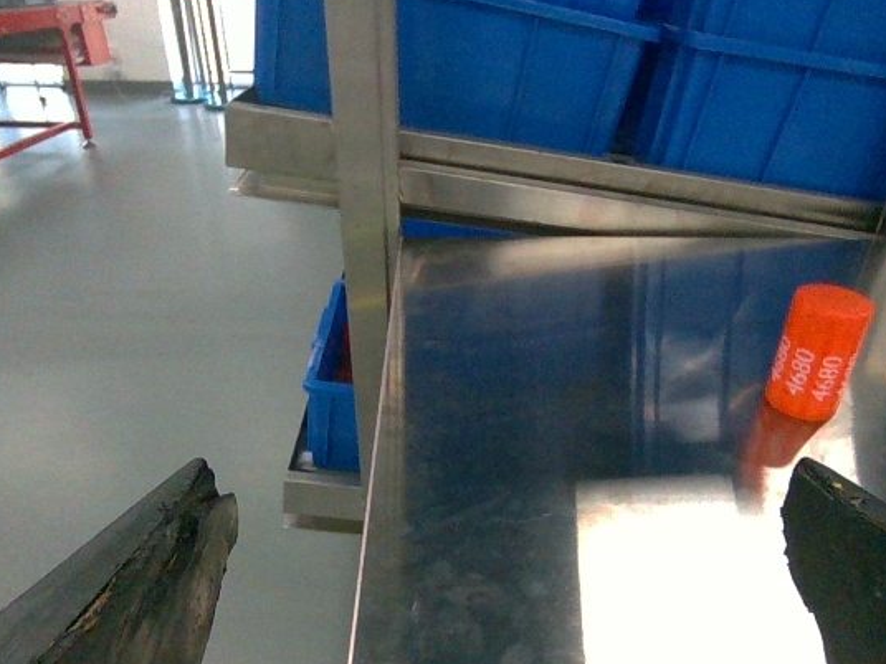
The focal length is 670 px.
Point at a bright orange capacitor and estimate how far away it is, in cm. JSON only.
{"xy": [827, 321], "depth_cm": 41.8}
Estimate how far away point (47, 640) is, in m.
0.06
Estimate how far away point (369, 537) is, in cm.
36.4
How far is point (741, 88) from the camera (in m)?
0.75
